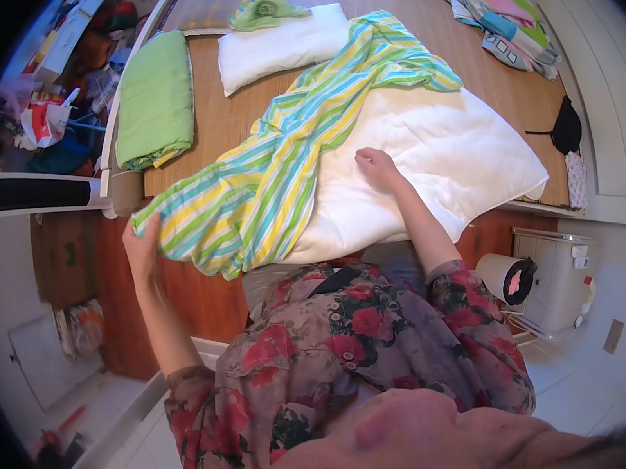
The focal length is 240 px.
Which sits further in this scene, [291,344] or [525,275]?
[525,275]

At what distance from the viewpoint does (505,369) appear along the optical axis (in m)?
0.155

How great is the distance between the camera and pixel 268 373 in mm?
241

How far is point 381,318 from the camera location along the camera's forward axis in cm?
29.2

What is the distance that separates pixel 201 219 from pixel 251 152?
0.194 metres

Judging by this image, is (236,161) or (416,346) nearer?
(416,346)

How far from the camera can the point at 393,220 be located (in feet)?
1.646

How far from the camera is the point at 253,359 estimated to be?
0.246 metres

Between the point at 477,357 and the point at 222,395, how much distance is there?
272 mm

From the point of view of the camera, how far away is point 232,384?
0.731ft

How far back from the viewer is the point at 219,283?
1.100 m

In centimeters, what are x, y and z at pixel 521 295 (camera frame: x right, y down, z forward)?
(94.9, 27.6, 77.0)

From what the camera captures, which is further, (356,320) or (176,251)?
(176,251)

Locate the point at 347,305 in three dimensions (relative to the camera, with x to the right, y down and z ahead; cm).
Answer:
(4.7, 9.9, 32.4)

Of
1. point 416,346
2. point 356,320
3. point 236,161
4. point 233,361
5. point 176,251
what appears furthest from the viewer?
point 236,161

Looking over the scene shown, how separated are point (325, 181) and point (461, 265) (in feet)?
1.260

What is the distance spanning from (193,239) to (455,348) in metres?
0.410

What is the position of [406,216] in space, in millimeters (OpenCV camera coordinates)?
(187, -38, 454)

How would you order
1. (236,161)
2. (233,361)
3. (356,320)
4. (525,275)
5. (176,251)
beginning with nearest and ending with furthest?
(233,361) < (356,320) < (176,251) < (236,161) < (525,275)

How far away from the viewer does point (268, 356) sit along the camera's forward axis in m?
0.247

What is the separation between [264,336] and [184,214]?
236 mm

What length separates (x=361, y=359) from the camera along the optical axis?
0.816ft

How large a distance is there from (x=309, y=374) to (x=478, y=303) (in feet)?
0.808
